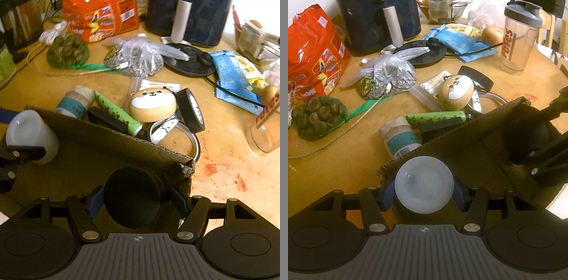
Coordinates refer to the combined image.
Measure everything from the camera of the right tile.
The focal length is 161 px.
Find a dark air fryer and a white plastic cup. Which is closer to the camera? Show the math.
Dark air fryer: at (380, 23), depth ≈ 36.7 cm
White plastic cup: at (424, 184), depth ≈ 13.6 cm
Comparison: 13.6 < 36.7
Closer: white plastic cup
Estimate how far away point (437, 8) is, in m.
0.451
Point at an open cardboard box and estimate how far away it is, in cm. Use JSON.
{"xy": [458, 140], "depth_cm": 20.6}
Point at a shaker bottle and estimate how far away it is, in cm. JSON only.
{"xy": [518, 40], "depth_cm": 25.6}
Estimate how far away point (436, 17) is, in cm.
51.3
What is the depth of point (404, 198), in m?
0.131
